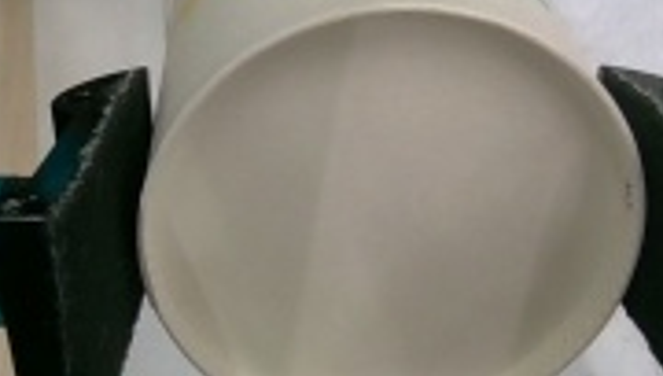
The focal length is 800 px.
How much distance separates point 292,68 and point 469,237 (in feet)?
0.088

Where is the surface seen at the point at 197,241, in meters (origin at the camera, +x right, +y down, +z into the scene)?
(-0.014, 0.006, 0.085)

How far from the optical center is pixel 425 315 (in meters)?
0.091

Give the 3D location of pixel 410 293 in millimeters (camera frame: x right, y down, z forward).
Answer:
(9, 12, 89)

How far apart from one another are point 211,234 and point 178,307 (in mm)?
10

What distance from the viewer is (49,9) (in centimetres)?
26.5

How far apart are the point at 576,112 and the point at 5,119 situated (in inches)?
7.80

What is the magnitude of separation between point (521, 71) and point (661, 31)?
208 mm

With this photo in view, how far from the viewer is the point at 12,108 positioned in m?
0.238

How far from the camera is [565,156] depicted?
82mm

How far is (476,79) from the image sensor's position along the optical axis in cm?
7.8

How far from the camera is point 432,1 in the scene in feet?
0.242

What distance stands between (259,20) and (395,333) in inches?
1.51

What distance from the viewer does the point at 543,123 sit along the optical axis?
8.0 centimetres

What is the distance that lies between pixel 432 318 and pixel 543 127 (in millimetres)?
25

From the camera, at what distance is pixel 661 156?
0.285ft

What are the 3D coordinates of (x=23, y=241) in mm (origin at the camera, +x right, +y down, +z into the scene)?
(-27, 5, 70)

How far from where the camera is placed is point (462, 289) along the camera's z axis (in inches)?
3.51
